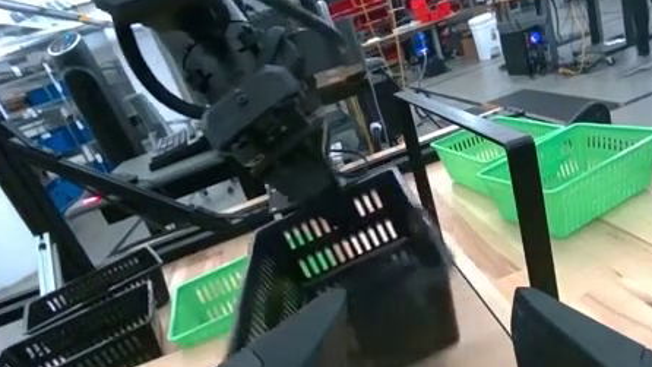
range to the black basket at (379, 256) from gripper tips = 24.1 cm
